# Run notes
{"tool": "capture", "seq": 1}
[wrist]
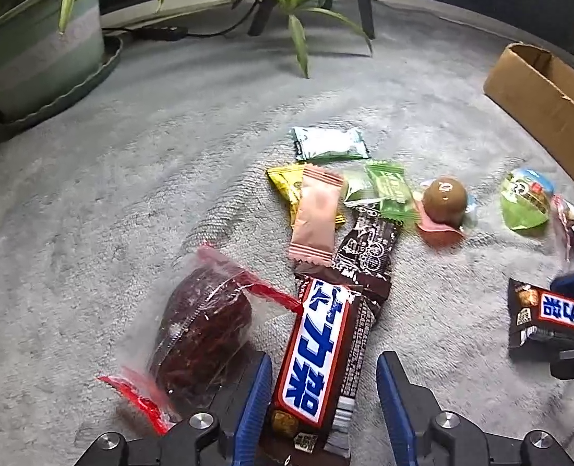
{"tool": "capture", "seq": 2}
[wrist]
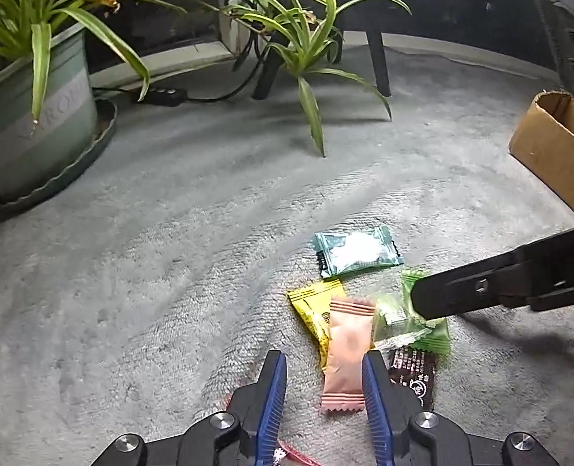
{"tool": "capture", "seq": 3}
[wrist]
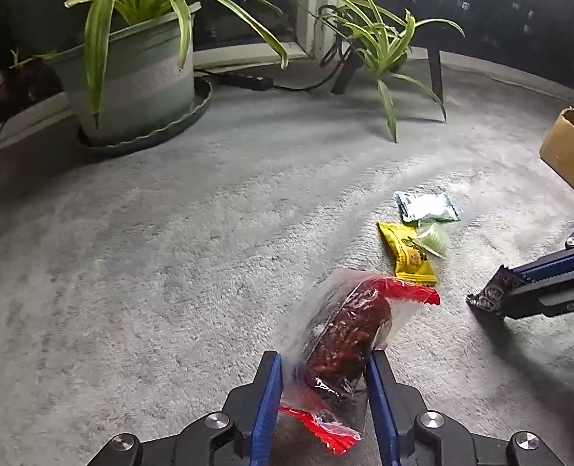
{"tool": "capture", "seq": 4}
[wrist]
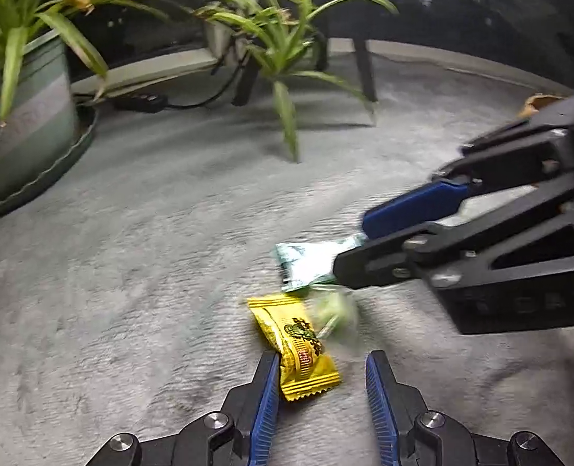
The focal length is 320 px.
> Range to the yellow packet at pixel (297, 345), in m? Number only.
0.114
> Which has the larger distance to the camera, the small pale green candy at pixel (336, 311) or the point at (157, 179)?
point at (157, 179)
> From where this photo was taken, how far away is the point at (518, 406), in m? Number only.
0.100
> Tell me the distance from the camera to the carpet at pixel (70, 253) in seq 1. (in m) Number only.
0.145
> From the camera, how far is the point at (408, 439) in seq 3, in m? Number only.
0.062
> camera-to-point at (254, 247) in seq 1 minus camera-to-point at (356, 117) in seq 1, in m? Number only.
-0.056
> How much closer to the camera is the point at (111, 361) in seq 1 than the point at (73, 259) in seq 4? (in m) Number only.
0.039
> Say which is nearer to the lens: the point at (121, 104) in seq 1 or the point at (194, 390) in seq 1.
point at (194, 390) in seq 1
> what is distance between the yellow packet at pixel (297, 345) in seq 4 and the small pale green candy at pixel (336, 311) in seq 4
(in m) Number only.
0.027
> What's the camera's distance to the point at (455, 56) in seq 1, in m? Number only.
0.300
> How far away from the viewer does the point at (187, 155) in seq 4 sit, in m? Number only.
0.216
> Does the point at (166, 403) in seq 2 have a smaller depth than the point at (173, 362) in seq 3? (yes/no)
yes
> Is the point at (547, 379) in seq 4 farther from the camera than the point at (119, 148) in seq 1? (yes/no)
no
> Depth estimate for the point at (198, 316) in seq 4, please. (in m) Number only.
0.135
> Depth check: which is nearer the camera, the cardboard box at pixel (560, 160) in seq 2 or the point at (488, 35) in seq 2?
cardboard box at pixel (560, 160) in seq 2
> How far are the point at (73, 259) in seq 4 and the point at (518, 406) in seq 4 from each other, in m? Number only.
0.244
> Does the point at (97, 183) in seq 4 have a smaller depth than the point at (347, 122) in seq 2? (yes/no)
yes
